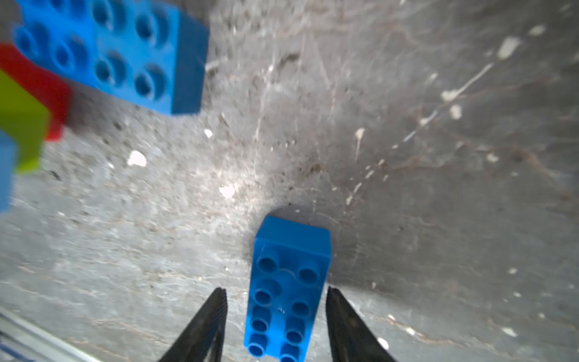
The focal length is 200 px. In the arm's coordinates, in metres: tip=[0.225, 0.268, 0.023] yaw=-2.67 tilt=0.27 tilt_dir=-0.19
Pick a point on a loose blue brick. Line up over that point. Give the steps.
Loose blue brick: pixel (289, 282)
Where the gripper would land: (281, 297)
Offset right in the picture ~ 0.005 m
Offset up in the picture ~ 0.015 m
Picture right, in the arm's axes = (cos(yaw), sin(yaw)) = (cos(-2.67), sin(-2.67)) = (-0.891, -0.454)
Picture up, in the arm's axes = (-sin(yaw), cos(yaw)) = (0.454, -0.891)
Move = offset right * picture right + offset up * picture up = 0.005 * (-0.891, -0.454) + 0.015 * (0.454, -0.891) = (0.002, -0.016) m
Goal = tip + move = (0.225, 0.268) + (0.002, -0.016) = (0.227, 0.252) m
Distance to move = sqrt(0.002**2 + (-0.016)**2) = 0.016 m
Lined up before moving (within 0.02 m)? 0.016 < 0.02, so yes
